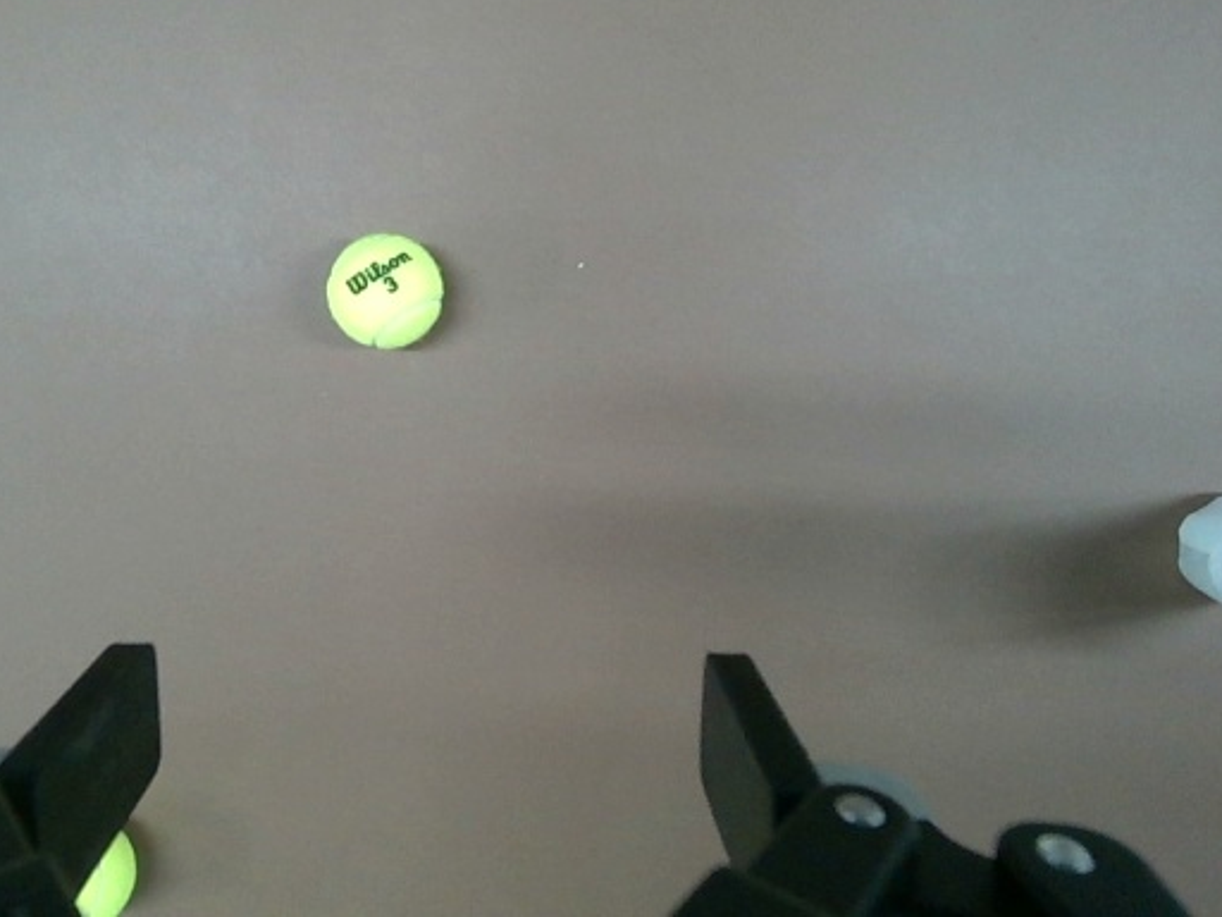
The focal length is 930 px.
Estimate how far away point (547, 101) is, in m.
0.58
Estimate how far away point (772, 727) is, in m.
0.12
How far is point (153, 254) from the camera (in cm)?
58.8
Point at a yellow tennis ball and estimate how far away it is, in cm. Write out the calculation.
Location: (383, 282)
Edge pixels: (328, 291), (442, 291)
Apparent span = 442 - 328 = 114 px
Actual span ~ 6.7 cm
Depth = focal length * actual span / apparent span = 930 * 6.7 / 114 = 54.7 cm
